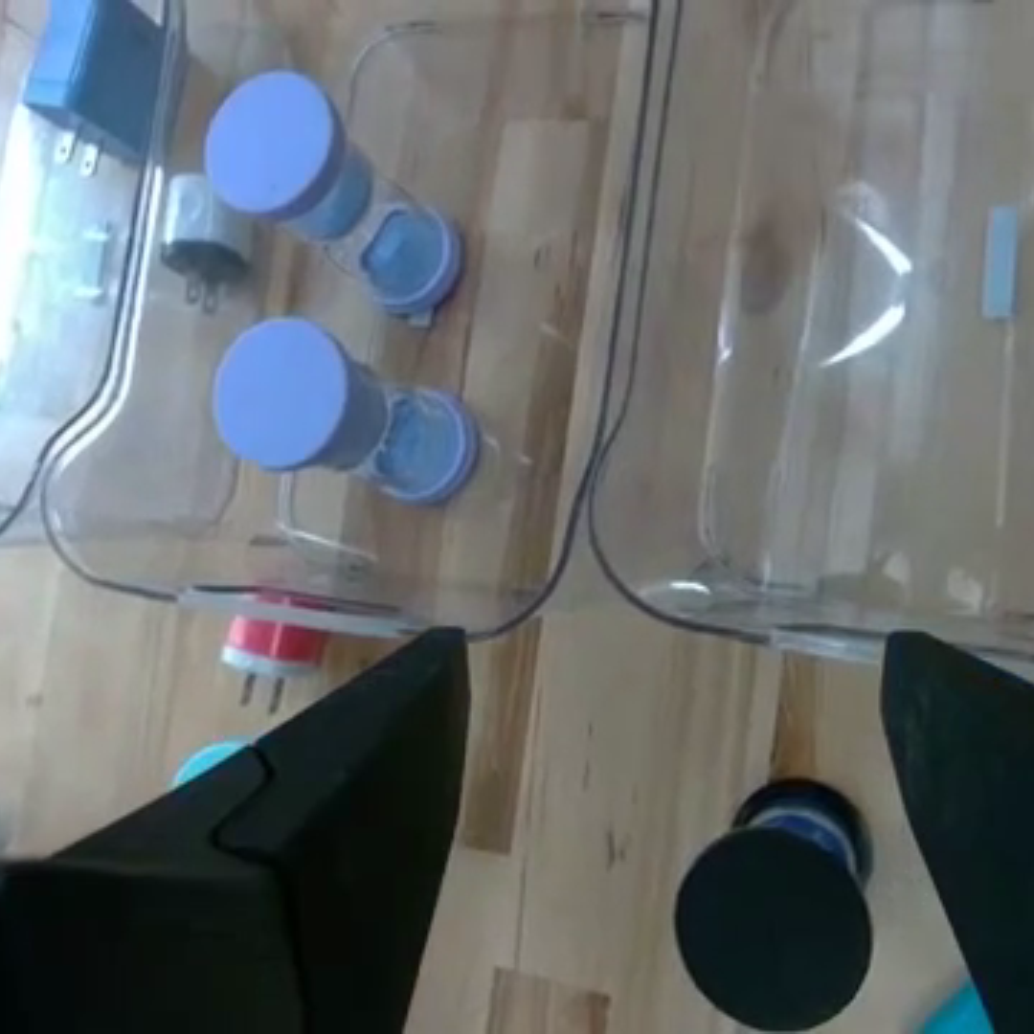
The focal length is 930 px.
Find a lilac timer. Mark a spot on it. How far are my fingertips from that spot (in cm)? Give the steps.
Where the fingertips would meet: pixel (672, 687), depth ≈ 11.0 cm
Lilac timer: pixel (297, 176), depth ≈ 27.1 cm
Ahead = object depth - fingertip depth = 27.1 - 11.0 = 16.1 cm
Right of the fingertips ≈ -9.5 cm
Down from the fingertips ≈ -12.1 cm
Distance = sqrt(ahead^2 + right^2 + down^2) = sqrt(16.1^2 + (-9.5)^2 + (-12.1)^2) = 22.3 cm
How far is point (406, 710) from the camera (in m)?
0.083
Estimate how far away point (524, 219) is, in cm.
36.5
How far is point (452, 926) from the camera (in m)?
0.344
